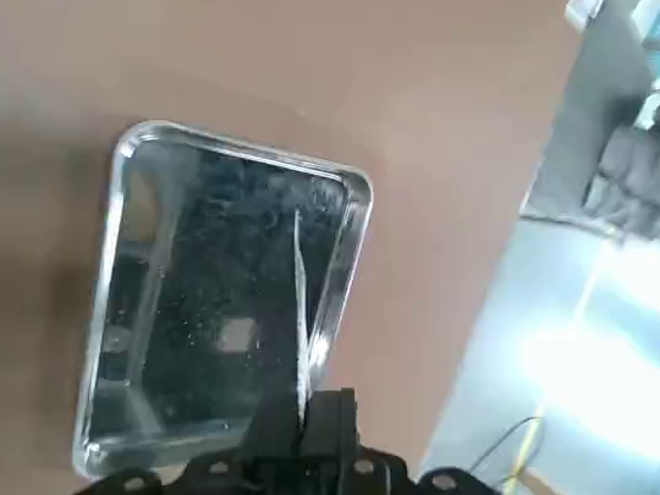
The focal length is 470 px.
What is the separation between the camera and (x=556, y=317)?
2434 mm

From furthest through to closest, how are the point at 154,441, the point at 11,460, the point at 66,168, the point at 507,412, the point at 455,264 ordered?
the point at 507,412
the point at 455,264
the point at 154,441
the point at 11,460
the point at 66,168

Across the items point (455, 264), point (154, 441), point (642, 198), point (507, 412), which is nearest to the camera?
point (154, 441)

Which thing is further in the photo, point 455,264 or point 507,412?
point 507,412

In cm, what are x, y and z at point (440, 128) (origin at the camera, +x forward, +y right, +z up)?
(45.0, 10.5, 11.2)

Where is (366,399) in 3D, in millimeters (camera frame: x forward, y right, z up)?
(510, 39, -166)

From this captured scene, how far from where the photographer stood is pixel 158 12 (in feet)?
0.964

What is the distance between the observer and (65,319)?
31.6cm

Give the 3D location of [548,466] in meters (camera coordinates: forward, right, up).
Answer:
(2.926, 1.393, -1.398)

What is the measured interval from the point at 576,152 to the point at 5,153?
1.250 metres

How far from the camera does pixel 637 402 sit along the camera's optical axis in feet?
11.378

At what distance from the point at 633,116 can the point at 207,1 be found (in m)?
1.379

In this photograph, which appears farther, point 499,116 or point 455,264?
point 455,264

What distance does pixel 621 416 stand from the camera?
336.9cm

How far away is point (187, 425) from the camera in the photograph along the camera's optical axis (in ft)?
1.288

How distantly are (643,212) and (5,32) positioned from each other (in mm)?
1360

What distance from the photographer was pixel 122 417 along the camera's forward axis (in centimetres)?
35.6

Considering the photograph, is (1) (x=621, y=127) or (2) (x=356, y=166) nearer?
(2) (x=356, y=166)

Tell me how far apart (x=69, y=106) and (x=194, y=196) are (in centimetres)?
9.3

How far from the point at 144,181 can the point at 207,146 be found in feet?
0.159

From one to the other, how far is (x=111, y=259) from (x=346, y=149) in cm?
20.1

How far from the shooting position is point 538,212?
1.203 meters

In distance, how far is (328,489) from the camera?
107 millimetres
